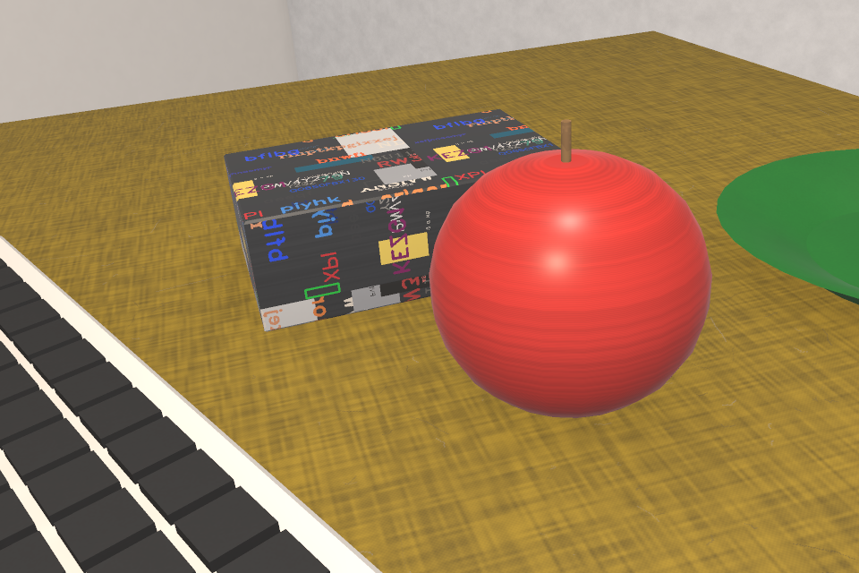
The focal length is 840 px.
- point [87, 12]–the box at [360, 210] distance: 320.5 cm
- depth of point [45, 52]: 298.2 cm
- point [224, 440] z distance from camera: 20.6 cm
- depth of the box at [360, 210]: 27.2 cm
- additional distance point [87, 12] beyond point [809, 149]: 266.6 cm
- depth of point [436, 141]: 32.0 cm
